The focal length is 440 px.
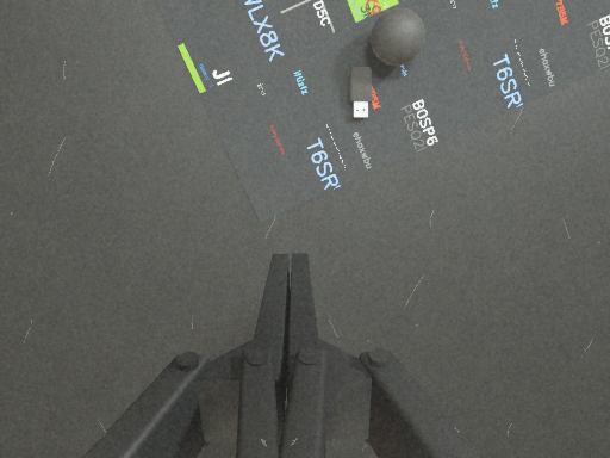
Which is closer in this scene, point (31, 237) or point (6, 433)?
point (31, 237)

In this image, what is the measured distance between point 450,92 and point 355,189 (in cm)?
11.0

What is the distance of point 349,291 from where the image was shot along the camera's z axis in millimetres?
386

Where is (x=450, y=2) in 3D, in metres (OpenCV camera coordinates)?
(0.116, -0.179, 0.347)

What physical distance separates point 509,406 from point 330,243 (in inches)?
9.29

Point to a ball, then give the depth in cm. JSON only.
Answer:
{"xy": [398, 36], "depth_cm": 31.2}

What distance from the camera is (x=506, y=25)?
353 millimetres

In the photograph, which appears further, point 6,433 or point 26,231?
point 6,433

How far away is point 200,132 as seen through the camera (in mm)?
353

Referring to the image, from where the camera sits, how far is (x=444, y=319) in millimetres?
397

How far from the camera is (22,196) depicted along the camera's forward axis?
0.35 metres

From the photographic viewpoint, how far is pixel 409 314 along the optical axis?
1.292 feet

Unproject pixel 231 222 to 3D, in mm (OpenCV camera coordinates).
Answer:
(-61, -5, 368)

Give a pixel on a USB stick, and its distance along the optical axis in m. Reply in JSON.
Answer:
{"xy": [360, 91], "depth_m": 0.346}

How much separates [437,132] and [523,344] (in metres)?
0.21

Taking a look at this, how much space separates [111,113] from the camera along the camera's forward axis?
1.134ft

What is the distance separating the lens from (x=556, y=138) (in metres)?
0.37

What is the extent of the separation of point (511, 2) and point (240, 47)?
0.720ft
